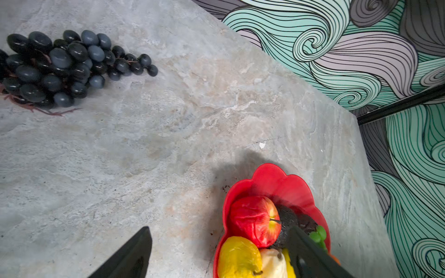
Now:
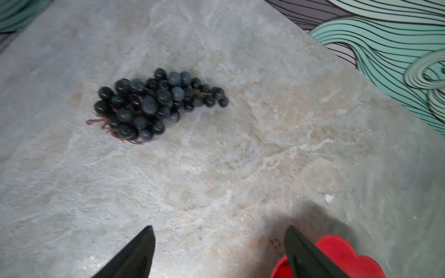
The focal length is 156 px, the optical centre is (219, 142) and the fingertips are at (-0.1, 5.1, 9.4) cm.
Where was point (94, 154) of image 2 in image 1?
out of view
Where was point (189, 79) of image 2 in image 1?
[109, 43]
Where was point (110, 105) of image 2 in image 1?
[5, 70]
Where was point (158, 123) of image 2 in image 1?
[77, 84]
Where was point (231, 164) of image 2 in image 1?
[171, 127]
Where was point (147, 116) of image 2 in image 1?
[61, 77]
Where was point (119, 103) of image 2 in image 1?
[17, 64]
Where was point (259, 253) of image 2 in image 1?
[214, 200]
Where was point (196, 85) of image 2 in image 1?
[119, 52]
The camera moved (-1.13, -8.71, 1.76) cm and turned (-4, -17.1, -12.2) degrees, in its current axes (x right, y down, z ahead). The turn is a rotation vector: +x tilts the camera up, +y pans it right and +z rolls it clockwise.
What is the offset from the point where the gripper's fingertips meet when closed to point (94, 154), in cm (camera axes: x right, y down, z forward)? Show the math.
In image 1: out of view, so can't triangulate
Estimated depth: about 21.5 cm
Right of the camera: about -17.2 cm
Down from the camera: about 1.4 cm
Offset = (right, down, depth) - fingertips = (-17.2, 1.4, 21.5) - (-0.1, 5.1, 9.4) = (-17.1, -3.7, 12.1) cm
Between the fingers? no
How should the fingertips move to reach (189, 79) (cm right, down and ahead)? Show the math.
In image 1: (109, 43)
Lens distortion: small
With the camera's turn undone = (109, 43) rotated by (4, 17.1, 12.2) degrees = (186, 26)
Disparity in y = 26 - 79 = -53 px
Pixels from centre = 26 - 142 = -116 px
Depth = (focal length * move down - pixels from centre * move ahead) / disparity = (156 * (-8.71) - (-116) * 1.76) / (-53) = (-1358.76 - (-204.16)) / (-53) = -1154.6 / (-53) = 21.8 cm
Right of the camera: about -4.2 cm
Down from the camera: about -8.3 cm
Offset = (right, down, depth) - fingertips = (-4.2, -8.3, 21.8) - (-0.1, 5.1, 9.4) = (-4.1, -13.4, 12.4) cm
Between the fingers? no
